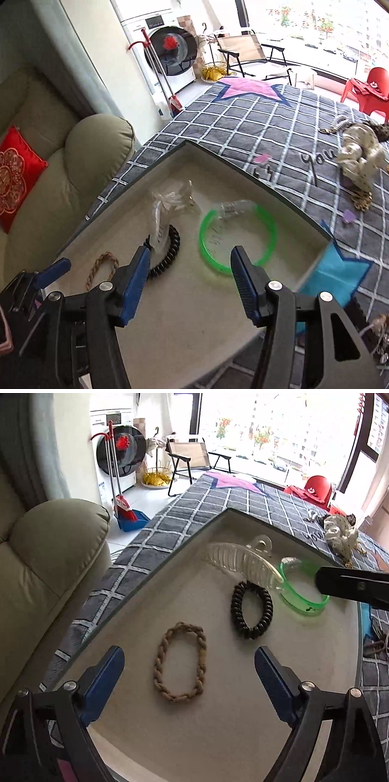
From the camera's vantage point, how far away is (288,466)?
61.33 inches

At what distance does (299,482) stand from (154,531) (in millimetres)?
2204

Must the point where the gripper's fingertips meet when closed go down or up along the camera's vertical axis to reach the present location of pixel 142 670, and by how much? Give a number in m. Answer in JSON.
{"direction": "down", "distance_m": 0.020}

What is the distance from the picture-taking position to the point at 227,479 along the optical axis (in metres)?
0.44

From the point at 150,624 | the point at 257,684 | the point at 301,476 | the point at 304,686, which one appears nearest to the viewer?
the point at 304,686

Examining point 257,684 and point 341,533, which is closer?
point 257,684

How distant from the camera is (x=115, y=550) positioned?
105.4 centimetres

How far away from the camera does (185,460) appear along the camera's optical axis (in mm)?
1102

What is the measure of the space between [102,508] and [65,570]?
0.20 meters

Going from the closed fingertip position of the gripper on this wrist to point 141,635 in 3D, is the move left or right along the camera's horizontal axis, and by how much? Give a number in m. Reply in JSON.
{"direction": "left", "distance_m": 0.039}

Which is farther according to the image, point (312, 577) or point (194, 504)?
point (194, 504)

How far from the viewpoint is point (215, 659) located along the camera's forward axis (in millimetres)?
138

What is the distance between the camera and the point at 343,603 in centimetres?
19.1

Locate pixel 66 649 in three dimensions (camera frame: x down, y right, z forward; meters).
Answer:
(0.056, -0.118, 0.134)

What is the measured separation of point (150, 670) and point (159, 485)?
1.95m

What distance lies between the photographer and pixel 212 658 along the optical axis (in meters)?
0.14

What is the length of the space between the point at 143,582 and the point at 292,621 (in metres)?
0.15

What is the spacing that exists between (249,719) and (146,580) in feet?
0.45

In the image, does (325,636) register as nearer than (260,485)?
Yes

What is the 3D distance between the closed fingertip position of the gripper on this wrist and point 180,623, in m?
0.03

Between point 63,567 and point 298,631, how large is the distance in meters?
0.42

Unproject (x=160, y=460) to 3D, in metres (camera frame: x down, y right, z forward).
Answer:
(-1.362, -0.351, 1.617)

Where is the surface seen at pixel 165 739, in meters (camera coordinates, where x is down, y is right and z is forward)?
(0.106, -0.020, 0.096)

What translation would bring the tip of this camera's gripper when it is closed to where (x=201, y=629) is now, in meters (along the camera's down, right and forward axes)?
(-0.008, 0.010, 0.021)

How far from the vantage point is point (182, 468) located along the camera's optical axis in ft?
4.04

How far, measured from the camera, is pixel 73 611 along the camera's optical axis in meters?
0.37

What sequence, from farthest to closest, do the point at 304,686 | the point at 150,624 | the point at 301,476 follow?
1. the point at 301,476
2. the point at 150,624
3. the point at 304,686
